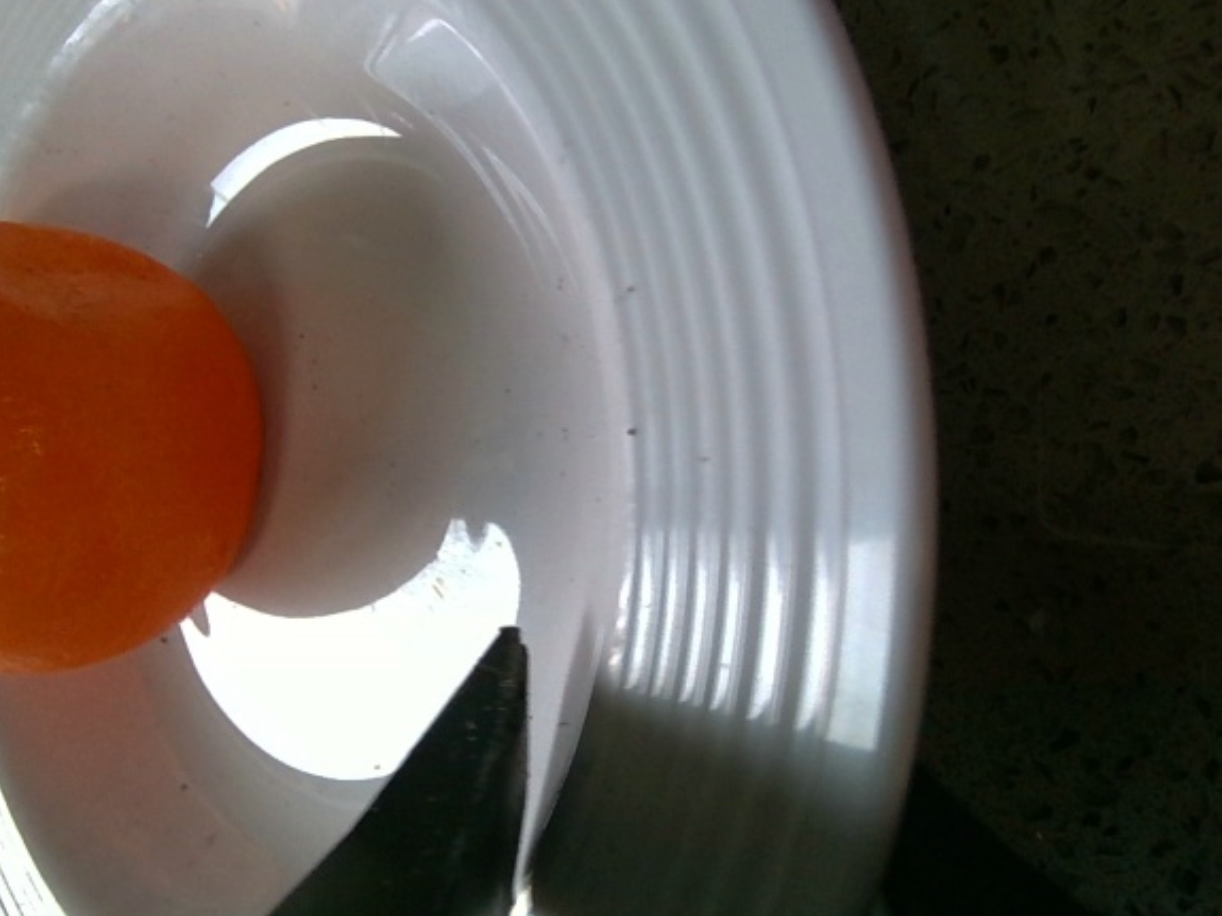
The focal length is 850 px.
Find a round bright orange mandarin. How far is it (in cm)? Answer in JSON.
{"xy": [73, 404], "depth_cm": 10.9}
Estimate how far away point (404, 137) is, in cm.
12.0
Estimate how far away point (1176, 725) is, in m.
0.085
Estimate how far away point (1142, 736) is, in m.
0.086
